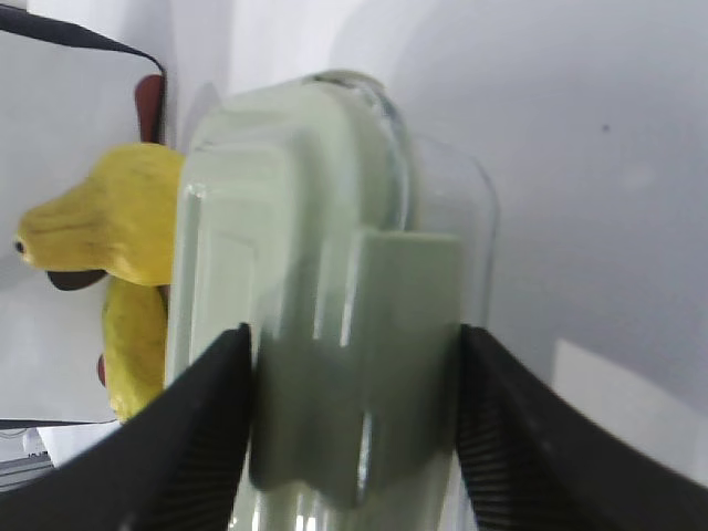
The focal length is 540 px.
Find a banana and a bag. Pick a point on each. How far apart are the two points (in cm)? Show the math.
Banana: pixel (112, 224), depth ≈ 24.6 cm
Bag: pixel (80, 93), depth ≈ 32.5 cm
Difference in the image plane ≈ 9.7 cm
Depth difference = 32.5 - 24.6 = 7.9 cm
Distance = √(difference in the image plane² + depth difference²) = √(9.7² + 7.9²) = 12.5 cm
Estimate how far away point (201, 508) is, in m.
0.080
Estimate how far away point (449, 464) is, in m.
0.111
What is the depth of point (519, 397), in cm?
8.6
